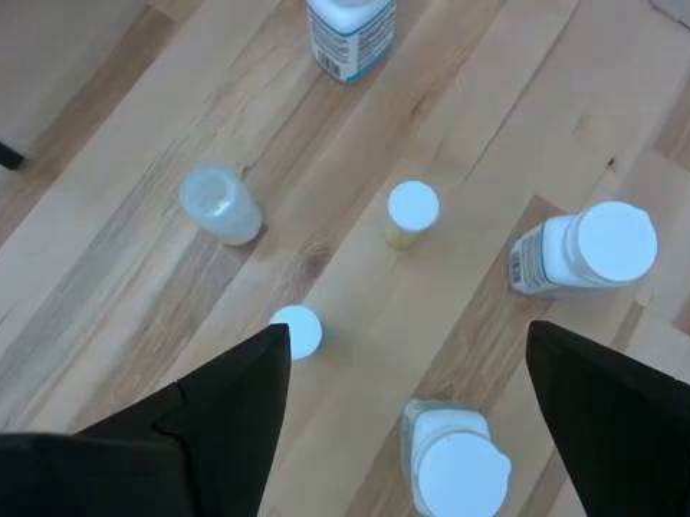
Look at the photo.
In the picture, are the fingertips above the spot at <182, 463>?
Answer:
yes
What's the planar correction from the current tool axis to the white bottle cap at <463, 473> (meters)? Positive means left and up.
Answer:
(-0.03, -0.09)
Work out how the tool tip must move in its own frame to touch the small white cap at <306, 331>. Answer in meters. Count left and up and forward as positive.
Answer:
(0.04, -0.05, 0.10)
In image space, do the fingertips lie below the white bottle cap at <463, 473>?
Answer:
no
